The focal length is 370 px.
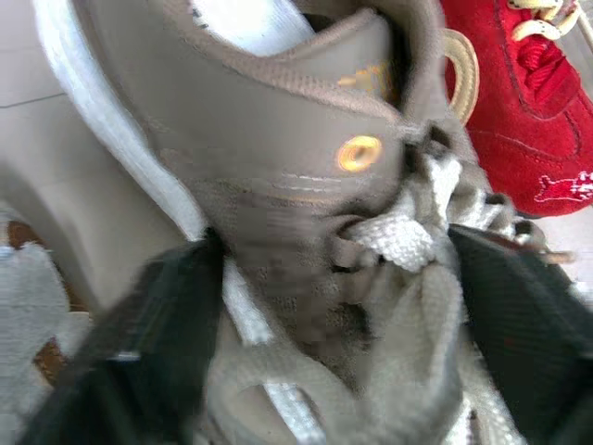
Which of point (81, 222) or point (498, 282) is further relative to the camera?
point (81, 222)

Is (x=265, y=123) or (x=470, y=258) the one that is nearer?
(x=265, y=123)

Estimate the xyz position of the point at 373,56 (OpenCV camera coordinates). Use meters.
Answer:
(0.016, -0.034, 0.077)

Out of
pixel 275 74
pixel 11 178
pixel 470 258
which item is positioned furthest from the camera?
pixel 11 178

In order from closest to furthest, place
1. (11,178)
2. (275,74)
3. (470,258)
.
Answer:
(275,74)
(470,258)
(11,178)

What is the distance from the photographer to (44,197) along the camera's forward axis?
12.4cm

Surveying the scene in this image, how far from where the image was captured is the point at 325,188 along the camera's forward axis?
7.4 cm

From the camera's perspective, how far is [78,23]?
8.8cm

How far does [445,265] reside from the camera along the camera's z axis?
87 mm

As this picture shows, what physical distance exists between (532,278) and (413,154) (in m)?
0.039

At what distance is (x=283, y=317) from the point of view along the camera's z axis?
89 millimetres

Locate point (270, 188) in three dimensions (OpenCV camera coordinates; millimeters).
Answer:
(-6, -6, 72)

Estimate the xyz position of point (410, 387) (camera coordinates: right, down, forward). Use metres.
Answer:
(0.021, 0.033, 0.069)

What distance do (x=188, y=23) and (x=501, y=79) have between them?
15.9 cm

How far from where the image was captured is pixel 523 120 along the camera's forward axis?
0.170 meters

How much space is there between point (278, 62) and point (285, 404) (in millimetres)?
79

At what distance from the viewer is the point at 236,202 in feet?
0.255

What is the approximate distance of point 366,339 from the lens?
0.085 m

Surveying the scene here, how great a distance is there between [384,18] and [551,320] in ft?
0.227

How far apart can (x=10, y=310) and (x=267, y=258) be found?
56mm

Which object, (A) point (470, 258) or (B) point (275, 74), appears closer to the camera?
(B) point (275, 74)

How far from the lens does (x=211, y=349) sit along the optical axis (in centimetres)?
8.4

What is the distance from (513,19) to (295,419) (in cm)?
17.9
